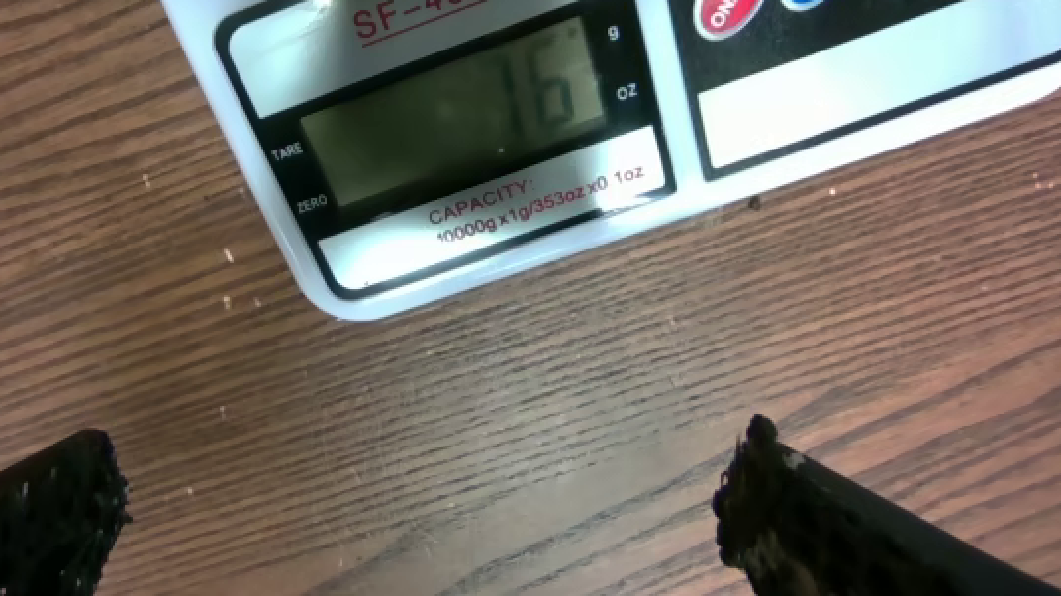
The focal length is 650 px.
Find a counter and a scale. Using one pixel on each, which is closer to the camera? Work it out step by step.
Counter: at (0, 181), depth ≈ 13.5 cm
Scale: at (454, 101), depth ≈ 11.2 cm
Comparison: 11.2 < 13.5
Answer: scale
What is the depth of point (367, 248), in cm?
12.3
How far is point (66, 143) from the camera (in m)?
0.13
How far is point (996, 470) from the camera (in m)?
0.15
